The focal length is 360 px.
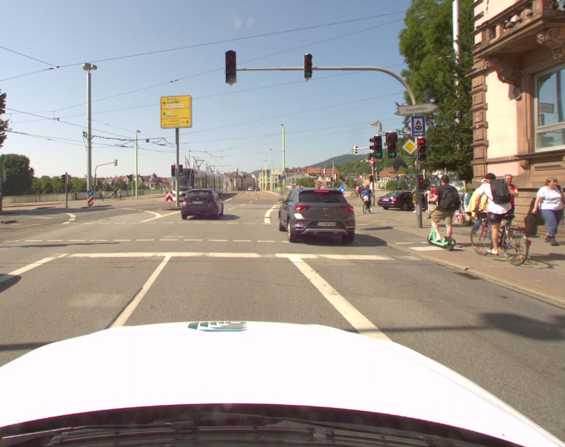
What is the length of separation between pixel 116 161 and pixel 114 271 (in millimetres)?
44291

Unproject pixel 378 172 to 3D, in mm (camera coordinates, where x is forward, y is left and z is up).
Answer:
(33956, -8093, 4542)

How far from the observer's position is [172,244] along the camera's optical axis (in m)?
9.49

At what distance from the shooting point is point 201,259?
24.8 feet

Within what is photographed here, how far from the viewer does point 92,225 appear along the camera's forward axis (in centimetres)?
1378

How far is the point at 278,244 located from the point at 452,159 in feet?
37.4

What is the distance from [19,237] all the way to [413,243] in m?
12.0

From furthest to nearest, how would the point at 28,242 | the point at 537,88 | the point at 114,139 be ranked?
the point at 114,139
the point at 537,88
the point at 28,242

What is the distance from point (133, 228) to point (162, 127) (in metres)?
13.6

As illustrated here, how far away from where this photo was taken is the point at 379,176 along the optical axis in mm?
34024

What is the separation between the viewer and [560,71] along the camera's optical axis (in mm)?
11963

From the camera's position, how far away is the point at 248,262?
740 centimetres

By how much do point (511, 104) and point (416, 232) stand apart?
4839mm

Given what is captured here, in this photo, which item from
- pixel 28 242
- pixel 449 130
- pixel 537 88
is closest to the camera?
pixel 28 242

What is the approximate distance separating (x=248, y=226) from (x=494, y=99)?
9.30m

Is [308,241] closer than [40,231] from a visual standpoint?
Yes

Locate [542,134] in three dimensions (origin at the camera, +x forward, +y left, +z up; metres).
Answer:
(11.92, -7.30, 2.64)

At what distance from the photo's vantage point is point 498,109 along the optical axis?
13.0 m

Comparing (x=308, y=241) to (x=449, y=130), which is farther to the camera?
(x=449, y=130)

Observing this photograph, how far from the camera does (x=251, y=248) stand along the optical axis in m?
9.08

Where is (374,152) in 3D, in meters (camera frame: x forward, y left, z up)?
(13.60, -3.12, 2.56)

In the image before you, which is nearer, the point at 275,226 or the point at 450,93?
the point at 275,226

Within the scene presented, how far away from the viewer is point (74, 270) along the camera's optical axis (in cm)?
621
